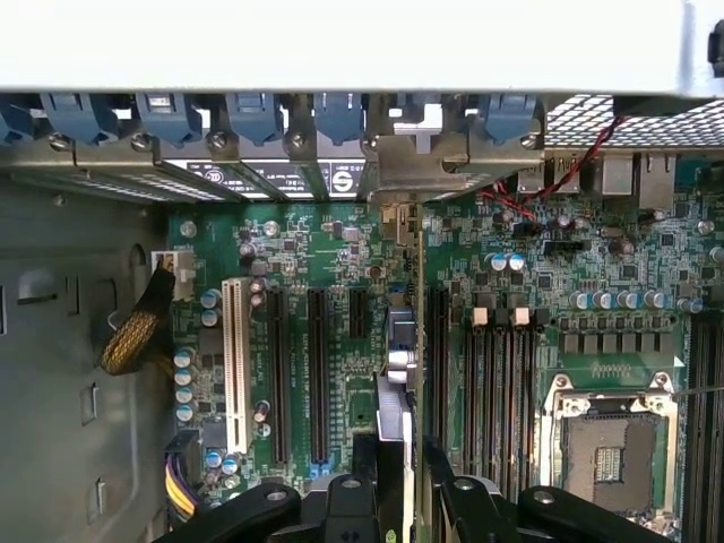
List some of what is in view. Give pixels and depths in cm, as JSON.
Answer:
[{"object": "memory strips", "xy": [497, 384], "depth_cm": 23.4}]

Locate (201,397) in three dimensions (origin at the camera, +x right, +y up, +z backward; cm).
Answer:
(-8.2, -6.2, -22.8)

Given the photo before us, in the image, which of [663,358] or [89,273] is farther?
[663,358]

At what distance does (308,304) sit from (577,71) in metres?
0.172

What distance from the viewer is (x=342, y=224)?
227mm

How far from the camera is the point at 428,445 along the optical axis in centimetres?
12.2

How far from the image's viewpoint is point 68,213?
15.5 centimetres

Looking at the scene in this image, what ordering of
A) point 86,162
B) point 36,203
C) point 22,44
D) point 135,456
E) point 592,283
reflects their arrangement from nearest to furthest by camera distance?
point 22,44, point 86,162, point 36,203, point 135,456, point 592,283

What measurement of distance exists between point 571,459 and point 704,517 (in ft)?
0.275

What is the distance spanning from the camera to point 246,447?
8.60 inches

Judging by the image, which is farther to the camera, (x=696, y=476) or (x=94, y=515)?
(x=696, y=476)

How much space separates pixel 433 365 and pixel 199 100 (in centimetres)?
16.9

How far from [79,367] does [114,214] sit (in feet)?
0.210

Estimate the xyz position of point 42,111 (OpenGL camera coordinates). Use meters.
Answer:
(-0.078, 0.041, -0.108)

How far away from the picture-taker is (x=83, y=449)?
0.163 metres

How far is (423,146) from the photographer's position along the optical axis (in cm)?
11.8

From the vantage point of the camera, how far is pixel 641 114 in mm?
100

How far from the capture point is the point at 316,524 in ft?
0.288
